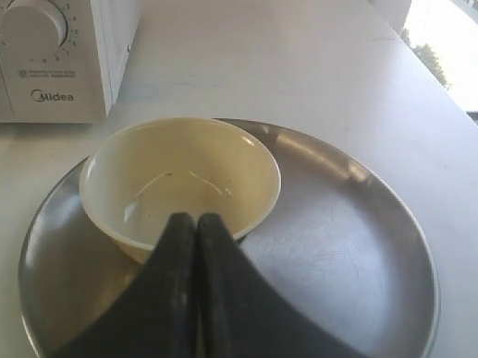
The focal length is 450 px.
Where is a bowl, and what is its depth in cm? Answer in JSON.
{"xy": [178, 180], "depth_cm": 34.7}
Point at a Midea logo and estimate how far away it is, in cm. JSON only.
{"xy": [51, 96], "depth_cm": 39.4}
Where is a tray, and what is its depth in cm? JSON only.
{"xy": [337, 257], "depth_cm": 29.8}
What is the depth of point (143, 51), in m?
0.566
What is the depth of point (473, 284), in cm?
28.9
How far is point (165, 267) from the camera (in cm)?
8.8
